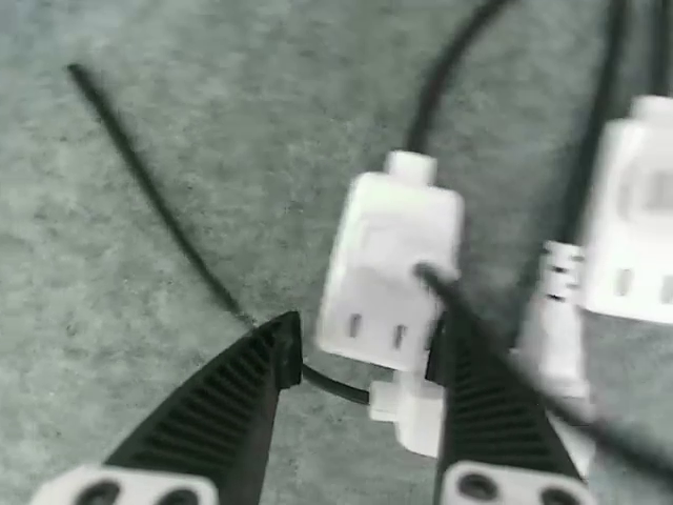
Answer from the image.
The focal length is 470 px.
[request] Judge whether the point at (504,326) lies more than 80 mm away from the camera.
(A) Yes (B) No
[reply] A
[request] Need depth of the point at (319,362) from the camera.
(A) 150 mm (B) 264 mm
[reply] A
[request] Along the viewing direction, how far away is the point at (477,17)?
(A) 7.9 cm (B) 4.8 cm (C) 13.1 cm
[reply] C
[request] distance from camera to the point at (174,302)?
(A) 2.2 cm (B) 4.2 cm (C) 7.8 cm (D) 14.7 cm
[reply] D
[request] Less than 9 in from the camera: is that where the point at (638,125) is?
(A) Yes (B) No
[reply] A
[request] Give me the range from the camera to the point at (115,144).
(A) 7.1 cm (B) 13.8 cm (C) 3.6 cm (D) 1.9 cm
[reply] B
